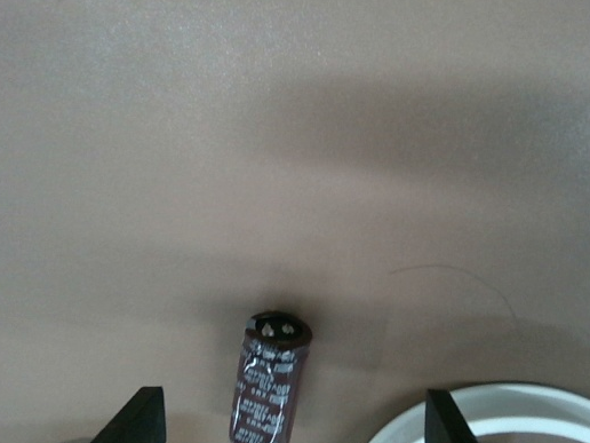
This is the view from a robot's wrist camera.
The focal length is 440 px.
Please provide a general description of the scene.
The photo shows a plain, greyish-beige surface with soft shadows and a thin, curved dark line on the right. A dark maroon cylindrical capacitor with pale printing and two metal terminals is near the bottom, and part of a round white object with a raised rim is visible in the lower right corner. The dark tips of a gripper appear along the bottom edge.
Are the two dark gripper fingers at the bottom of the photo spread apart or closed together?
The two gripper fingers are spread apart.
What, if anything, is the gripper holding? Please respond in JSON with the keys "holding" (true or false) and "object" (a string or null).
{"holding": false, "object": null}
How far is the electrolytic capacitor near x=269, y=384 from the spot at x=557, y=237? Tell me briefly.
Best guess: 138 millimetres.
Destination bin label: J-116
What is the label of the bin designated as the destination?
The destination bin is labelled J-116.
Estimate the distance from the camera to the electrolytic capacitor near x=269, y=384. Tell me briefly.
Around 186 millimetres.
depth check: the spot at x=184, y=294 vs the spot at x=557, y=237, which is farther
Answer in a sentence.
The spot at x=184, y=294 is deeper.
Kindly provide the distance between the spot at x=310, y=48 and the spot at x=296, y=246. Tell me briefly.
About 81 millimetres apart.
